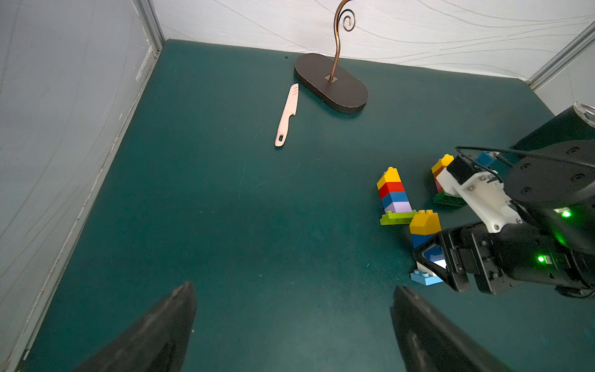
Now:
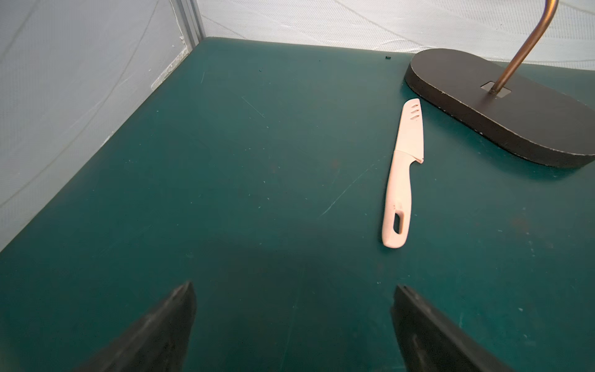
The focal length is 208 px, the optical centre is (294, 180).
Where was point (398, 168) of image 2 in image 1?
[283, 118]
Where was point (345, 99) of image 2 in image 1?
[262, 84]
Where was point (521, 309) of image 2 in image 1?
[317, 159]
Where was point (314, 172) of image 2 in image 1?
[247, 122]
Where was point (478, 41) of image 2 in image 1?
[332, 47]
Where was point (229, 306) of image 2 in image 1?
[219, 171]
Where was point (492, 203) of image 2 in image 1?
[319, 128]
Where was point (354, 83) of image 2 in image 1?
[267, 74]
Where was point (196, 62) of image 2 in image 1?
[166, 61]
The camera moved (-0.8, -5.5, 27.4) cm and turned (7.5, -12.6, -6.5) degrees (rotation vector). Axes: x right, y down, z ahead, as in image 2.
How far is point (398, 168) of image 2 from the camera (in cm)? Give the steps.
In image 1: (283, 118)
Lens distortion: small
With the camera's turn undone = (283, 118) rotated by (-7.5, 12.6, 6.5) degrees = (334, 148)
Parallax in x = 334 - 398 = -64 px
Pixels from centre = 334 - 294 = 40 px
Depth = (focal length * move right - pixels from centre * move ahead) / parallax = (208 * (-0.8) - 40 * 27.4) / (-64) = (-166.4 - 1096) / (-64) = -1262.4 / (-64) = 19.7 cm
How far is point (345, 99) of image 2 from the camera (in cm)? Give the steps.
In image 1: (262, 84)
Lens distortion: small
With the camera's turn undone = (262, 84) rotated by (-7.5, 12.6, 6.5) degrees = (317, 115)
Parallax in x = 317 - 345 = -28 px
Pixels from centre = 317 - 294 = 23 px
Depth = (focal length * move right - pixels from centre * move ahead) / parallax = (208 * (-0.8) - 23 * 27.4) / (-28) = (-166.4 - 630.2) / (-28) = -796.6 / (-28) = 28.4 cm
